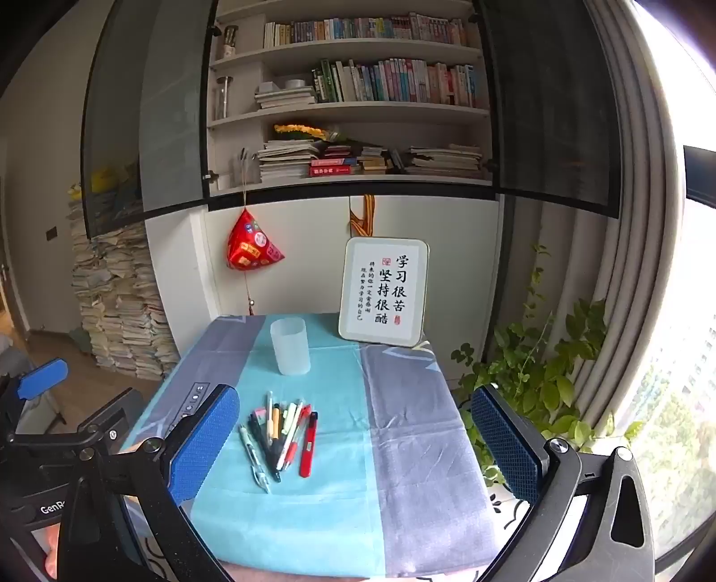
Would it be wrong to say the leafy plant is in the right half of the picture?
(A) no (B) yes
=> A
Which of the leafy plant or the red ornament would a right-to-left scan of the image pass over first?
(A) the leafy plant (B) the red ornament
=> A
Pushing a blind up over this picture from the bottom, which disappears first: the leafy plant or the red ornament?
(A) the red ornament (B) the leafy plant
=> B
